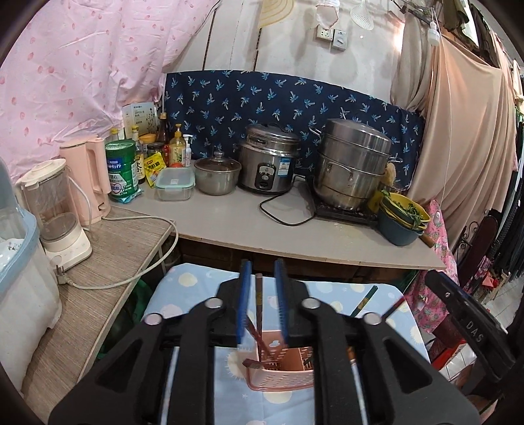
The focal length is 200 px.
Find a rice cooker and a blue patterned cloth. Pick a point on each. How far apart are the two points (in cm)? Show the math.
Rice cooker: at (268, 157), depth ≈ 73.8 cm
Blue patterned cloth: at (213, 105), depth ≈ 91.0 cm
Difference across the image ≈ 43.7 cm
Depth difference = 91.0 − 73.8 = 17.2 cm
Total distance = √(difference across the image² + depth difference²) = √(43.7² + 17.2²) = 47.0 cm
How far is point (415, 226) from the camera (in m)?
0.57
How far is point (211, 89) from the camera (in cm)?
86.0
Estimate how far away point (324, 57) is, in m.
0.82
